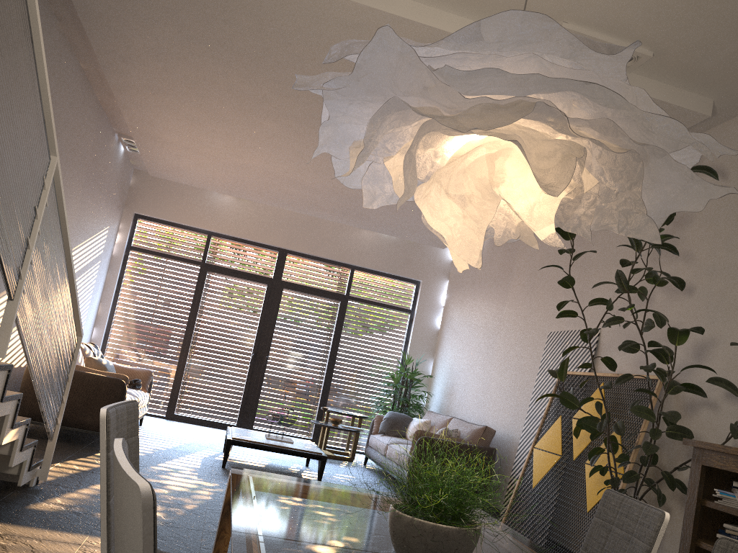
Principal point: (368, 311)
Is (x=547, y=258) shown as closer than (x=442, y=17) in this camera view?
No

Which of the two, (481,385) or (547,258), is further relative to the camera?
(481,385)

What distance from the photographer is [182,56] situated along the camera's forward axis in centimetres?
522

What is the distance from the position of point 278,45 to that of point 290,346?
5898mm

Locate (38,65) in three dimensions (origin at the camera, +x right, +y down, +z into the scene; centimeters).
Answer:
(-138, -103, 267)

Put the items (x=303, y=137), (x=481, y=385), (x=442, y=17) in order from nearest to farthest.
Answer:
(x=442, y=17)
(x=303, y=137)
(x=481, y=385)

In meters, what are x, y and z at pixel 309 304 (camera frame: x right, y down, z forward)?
(-0.94, -0.11, 10.12)

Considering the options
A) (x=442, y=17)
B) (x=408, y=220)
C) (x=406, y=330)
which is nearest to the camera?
(x=442, y=17)

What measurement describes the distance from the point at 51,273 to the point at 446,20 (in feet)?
9.34

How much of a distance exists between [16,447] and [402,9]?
3.55 metres

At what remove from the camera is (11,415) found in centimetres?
349

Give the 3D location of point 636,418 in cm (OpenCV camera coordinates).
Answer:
(201, 81, 481)

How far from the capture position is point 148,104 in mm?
6443

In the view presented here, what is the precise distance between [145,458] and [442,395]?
472cm

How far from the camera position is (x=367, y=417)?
30.8 ft

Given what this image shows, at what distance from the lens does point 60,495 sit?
13.7 ft

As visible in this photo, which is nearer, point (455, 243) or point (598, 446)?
point (455, 243)

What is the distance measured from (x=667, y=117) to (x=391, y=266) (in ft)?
29.5

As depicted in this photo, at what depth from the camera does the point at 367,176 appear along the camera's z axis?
76.1 inches

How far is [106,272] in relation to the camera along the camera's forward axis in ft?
30.3

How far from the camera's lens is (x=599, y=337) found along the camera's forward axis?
5774 mm

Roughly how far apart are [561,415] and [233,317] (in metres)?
5.63

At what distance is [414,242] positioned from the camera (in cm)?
1037
